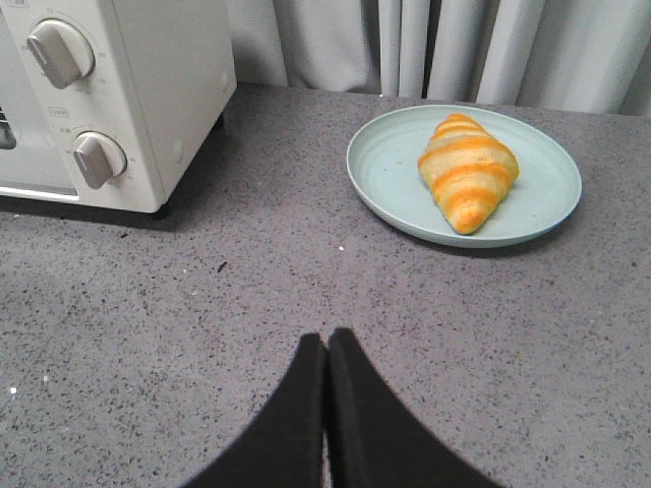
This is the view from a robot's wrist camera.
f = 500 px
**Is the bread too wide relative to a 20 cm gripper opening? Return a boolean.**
False

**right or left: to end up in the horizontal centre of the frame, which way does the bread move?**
Left

